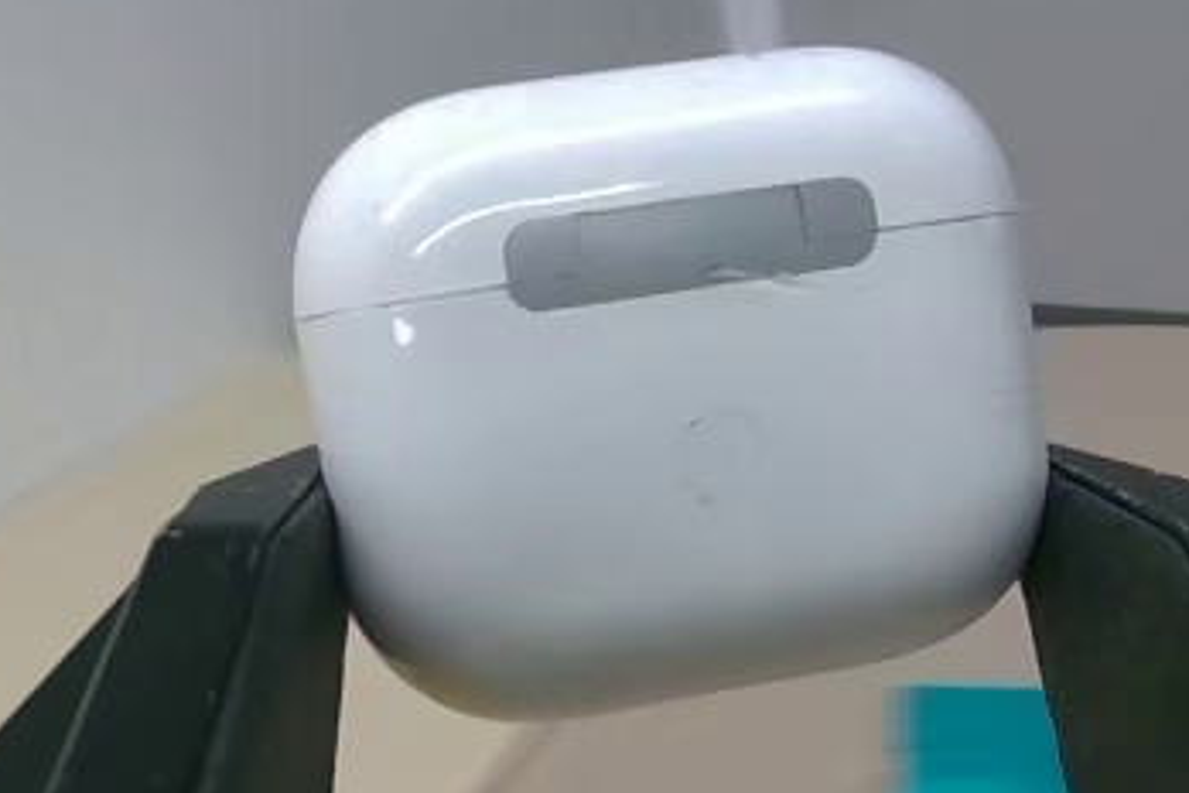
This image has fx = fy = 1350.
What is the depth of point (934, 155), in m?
0.09
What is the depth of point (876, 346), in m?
0.09
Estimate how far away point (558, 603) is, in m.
0.09
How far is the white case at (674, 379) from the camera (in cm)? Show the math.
Real size ~ 4.8 cm
Edges: (320, 434), (1026, 325)
Apparent size = sqrt((1026 - 320)**2 + (434 - 325)**2) = 714 px
Depth = focal length * real size / apparent size = 1350 * 4.8 / 714 = 9.1 cm
